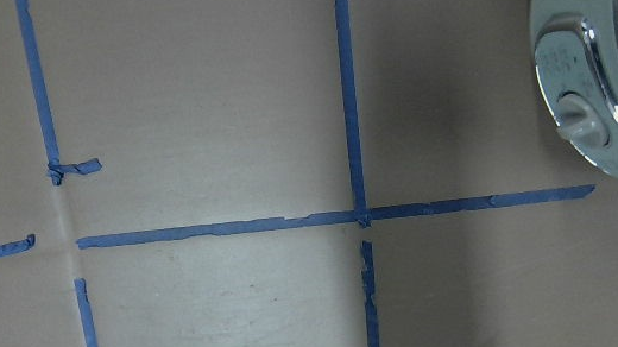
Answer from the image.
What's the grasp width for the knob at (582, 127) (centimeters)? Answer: 2.7
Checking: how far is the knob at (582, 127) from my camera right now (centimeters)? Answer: 34.2
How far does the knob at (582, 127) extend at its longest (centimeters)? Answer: 3.8
